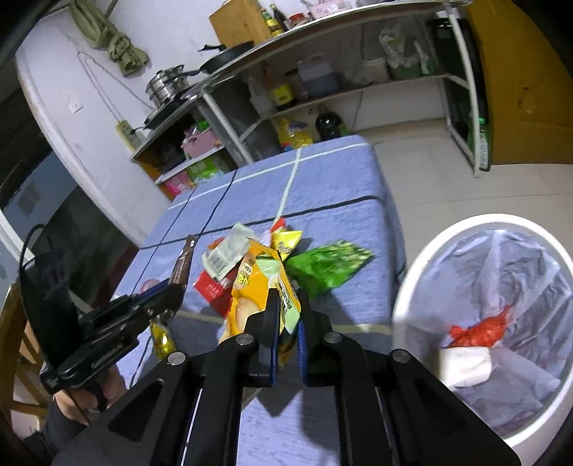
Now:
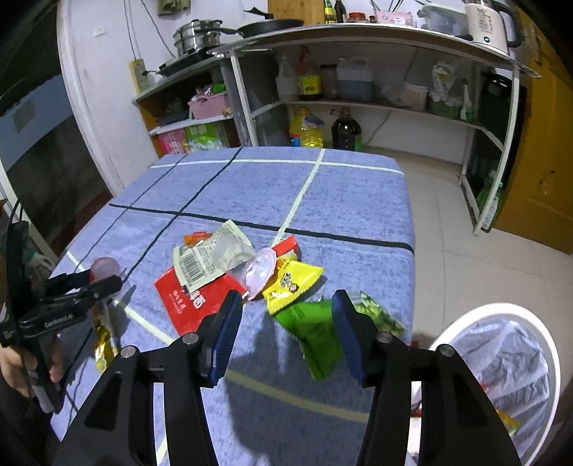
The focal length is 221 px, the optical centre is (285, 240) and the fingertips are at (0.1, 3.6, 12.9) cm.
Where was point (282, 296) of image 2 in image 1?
[281, 258]
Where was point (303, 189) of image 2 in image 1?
[289, 184]
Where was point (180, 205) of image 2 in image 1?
[200, 228]
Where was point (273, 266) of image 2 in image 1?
[270, 240]
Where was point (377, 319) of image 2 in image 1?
[350, 252]
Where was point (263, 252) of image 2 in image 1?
[264, 234]
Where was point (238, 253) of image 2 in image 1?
[247, 241]
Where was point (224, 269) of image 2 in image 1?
[240, 255]
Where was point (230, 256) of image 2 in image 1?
[242, 245]
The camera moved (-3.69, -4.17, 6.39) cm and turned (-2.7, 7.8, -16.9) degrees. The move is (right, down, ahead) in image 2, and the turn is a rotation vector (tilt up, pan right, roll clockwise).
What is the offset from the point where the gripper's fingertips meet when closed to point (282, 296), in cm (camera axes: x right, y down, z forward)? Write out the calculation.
Same point in image 1: (281, 258)
Lens distortion: small
Without the rotation = (281, 258) rotated by (2.7, -7.8, 16.9) degrees = (248, 241)
Disparity in y = 241 - 296 = -55 px
Pixels from centre = 241 - 240 = 1 px
Depth = (focal length · move down - pixels from centre · move ahead) / disparity = (221 · (-4.17) - 1 · 6.39) / (-55) = (-921.57 - 6.39) / (-55) = -927.96 / (-55) = 16.9 cm
Right of the camera = (x - centre x) · depth / focal length = (282 - 285) · 16.9 / 221 = -0.2 cm
Down from the camera = (y - centre y) · depth / focal length = (296 - 240) · 16.9 / 221 = 4.3 cm
From the fingertips = (right, down, depth) - fingertips = (-0.2, 4.3, 16.9) - (0.1, 3.6, 12.9) = (-0.3, 0.7, 4.0) cm
Would closing now pinch that exact spot? no
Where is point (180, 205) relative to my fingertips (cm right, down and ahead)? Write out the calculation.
Same point in image 1: (200, 228)
Lens distortion: small
Without the rotation = (200, 228) rotated by (2.7, -7.8, 16.9) degrees = (173, 186)
Disparity in y = 186 - 205 = -19 px
Pixels from centre = 186 - 240 = -54 px
Depth = (focal length · move down - pixels from centre · move ahead) / disparity = (221 · (-4.17) - (-54) · 6.39) / (-19) = (-921.57 - (-345.06)) / (-19) = -576.51 / (-19) = 30.3 cm
Right of the camera ≈ -15.8 cm
Down from the camera ≈ -5.3 cm
From the fingertips = (right, down, depth) - fingertips = (-15.8, -5.3, 30.3) - (0.1, 3.6, 12.9) = (-15.9, -8.9, 17.4) cm
Would closing now pinch that exact spot? no
